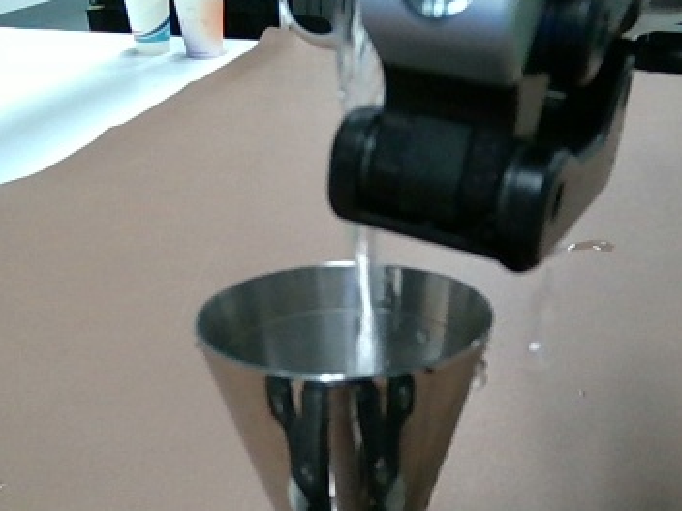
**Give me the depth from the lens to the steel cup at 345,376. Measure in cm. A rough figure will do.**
10

